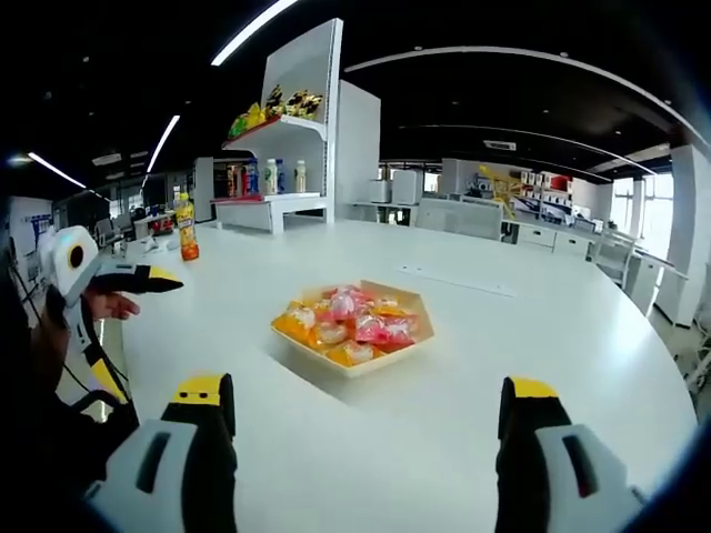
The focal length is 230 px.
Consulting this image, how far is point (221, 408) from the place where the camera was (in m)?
0.065

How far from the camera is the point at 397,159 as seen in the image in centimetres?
581.7

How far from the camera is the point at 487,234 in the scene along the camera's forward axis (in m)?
1.004

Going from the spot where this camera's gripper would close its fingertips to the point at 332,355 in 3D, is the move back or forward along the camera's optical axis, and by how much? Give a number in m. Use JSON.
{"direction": "forward", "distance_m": 0.104}

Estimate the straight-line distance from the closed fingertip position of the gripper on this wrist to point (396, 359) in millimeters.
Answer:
120

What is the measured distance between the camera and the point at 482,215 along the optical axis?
1.007m

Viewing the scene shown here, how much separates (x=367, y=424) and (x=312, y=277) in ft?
1.229

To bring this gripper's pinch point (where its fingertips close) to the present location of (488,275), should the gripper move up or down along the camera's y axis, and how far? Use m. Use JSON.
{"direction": "up", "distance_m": 0.034}

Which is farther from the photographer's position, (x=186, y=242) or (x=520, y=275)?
(x=186, y=242)

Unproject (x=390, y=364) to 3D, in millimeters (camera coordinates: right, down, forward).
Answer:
(29, 114, 256)

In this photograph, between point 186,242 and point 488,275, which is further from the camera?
point 186,242

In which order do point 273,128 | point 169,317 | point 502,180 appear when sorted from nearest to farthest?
1. point 169,317
2. point 273,128
3. point 502,180

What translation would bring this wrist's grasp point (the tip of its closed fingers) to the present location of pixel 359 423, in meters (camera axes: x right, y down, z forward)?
(-0.017, 0.086, 0.050)

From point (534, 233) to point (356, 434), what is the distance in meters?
2.317

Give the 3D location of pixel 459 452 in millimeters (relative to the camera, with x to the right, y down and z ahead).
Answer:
(79, 156, 139)

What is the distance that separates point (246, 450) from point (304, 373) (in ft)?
0.377

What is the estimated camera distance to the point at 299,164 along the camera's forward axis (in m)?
1.081

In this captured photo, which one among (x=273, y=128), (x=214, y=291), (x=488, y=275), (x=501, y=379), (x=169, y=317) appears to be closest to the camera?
(x=501, y=379)

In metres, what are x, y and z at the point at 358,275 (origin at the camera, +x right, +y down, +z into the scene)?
(-0.016, 0.019, 0.520)

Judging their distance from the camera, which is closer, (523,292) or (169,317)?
(169,317)

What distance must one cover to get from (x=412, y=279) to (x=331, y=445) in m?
0.402

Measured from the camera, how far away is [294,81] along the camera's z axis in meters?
1.040

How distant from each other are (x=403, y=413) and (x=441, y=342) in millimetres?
130

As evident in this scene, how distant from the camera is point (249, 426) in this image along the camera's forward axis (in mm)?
158

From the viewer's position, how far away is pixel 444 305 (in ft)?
1.288

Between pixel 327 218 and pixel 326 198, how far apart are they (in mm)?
108

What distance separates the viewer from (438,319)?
0.352 m
